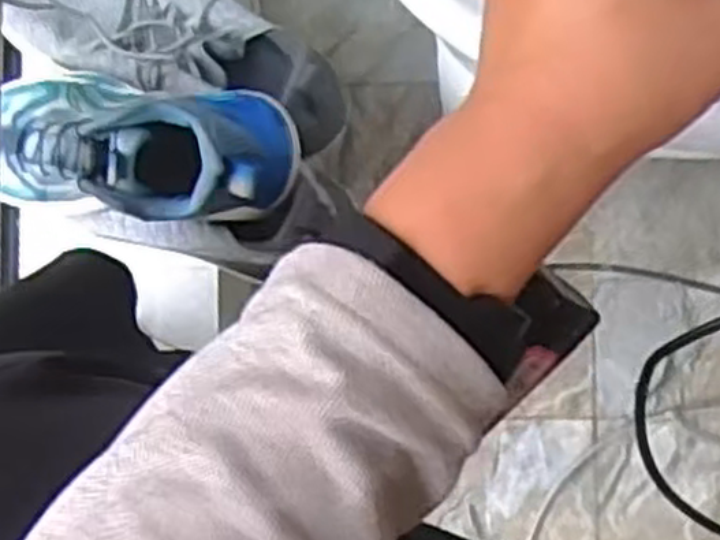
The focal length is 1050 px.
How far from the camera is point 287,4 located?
959mm

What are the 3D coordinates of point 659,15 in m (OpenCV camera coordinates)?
(0.080, -0.068, 0.284)

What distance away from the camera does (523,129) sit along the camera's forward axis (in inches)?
11.17

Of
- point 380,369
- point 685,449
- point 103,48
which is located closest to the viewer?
point 380,369

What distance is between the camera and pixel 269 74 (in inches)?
31.29

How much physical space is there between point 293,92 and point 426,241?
1.547 feet

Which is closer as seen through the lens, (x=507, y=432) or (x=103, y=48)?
(x=103, y=48)

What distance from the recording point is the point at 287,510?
0.867ft

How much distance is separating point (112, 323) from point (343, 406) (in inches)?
17.94

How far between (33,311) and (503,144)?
434mm

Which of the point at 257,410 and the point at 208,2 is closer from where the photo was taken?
the point at 257,410

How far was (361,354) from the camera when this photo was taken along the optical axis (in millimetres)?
268

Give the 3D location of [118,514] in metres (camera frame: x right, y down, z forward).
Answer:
(-0.063, 0.063, 0.270)

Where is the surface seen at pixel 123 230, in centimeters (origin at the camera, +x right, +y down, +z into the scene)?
(-17.8, -3.0, 78.9)

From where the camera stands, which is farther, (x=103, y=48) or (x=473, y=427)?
(x=103, y=48)

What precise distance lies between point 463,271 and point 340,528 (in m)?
0.07

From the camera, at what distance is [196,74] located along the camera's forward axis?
0.78 meters

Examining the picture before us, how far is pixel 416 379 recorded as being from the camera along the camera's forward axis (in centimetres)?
27.2

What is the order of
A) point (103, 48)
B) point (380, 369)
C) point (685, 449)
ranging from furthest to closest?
point (685, 449), point (103, 48), point (380, 369)

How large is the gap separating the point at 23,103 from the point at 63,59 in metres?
0.07

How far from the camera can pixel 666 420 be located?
89.9 centimetres

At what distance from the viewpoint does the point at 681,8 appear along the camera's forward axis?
285 mm

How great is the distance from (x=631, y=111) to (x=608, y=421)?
26.24 inches
